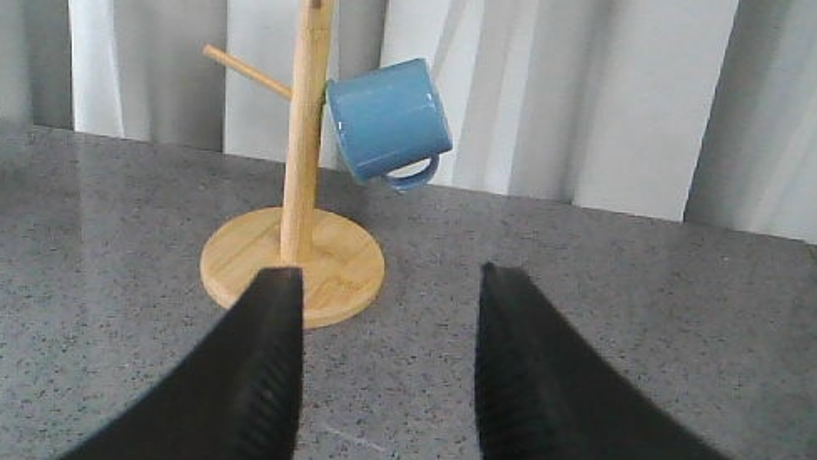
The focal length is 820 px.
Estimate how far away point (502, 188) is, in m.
0.739
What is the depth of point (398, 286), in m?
0.601
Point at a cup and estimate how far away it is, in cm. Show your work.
Position in the image: (388, 117)
Opposite edges: (339, 143), (442, 114)
Size in pixels = sqrt((442 - 339)^2 + (143 - 114)^2) = 107 px
True size ≈ 6.9 cm
Depth = focal length * true size / size in pixels = 820 * 6.9 / 107 = 52.9 cm
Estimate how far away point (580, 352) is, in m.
0.090
